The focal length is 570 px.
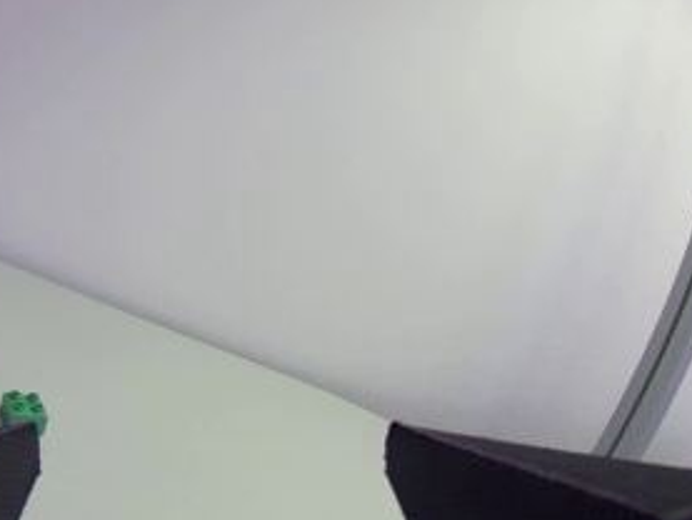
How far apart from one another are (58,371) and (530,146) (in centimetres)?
71.2

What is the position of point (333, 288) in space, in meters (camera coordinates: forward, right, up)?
(0.812, -0.018, -0.041)

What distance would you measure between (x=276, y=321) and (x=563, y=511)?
0.754 meters

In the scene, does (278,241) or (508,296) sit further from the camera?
(508,296)

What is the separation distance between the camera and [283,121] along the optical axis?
2.496ft

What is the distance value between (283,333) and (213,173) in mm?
247

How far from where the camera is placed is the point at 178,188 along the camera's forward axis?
751 millimetres

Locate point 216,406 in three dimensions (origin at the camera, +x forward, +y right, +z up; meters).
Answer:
(0.588, -0.137, -0.158)

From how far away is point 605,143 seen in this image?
851 mm

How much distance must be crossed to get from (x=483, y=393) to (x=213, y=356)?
431mm

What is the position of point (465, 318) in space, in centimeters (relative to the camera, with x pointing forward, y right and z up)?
(85.2, 18.4, -8.6)

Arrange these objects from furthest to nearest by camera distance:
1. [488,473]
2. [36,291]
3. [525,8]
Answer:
[525,8] → [36,291] → [488,473]

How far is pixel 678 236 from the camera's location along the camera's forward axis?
0.896 metres

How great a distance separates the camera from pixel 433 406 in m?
0.866

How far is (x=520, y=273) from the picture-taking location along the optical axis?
85.6 centimetres

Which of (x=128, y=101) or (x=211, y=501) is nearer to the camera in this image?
(x=211, y=501)

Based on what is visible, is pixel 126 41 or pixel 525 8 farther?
pixel 525 8

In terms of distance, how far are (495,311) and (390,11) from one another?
0.466 m

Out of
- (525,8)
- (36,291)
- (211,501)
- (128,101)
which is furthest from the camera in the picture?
(525,8)

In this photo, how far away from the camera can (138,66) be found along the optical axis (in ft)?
2.338

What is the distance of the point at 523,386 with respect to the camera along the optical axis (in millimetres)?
886

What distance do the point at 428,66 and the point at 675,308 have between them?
1.556ft

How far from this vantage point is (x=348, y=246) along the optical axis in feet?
2.643
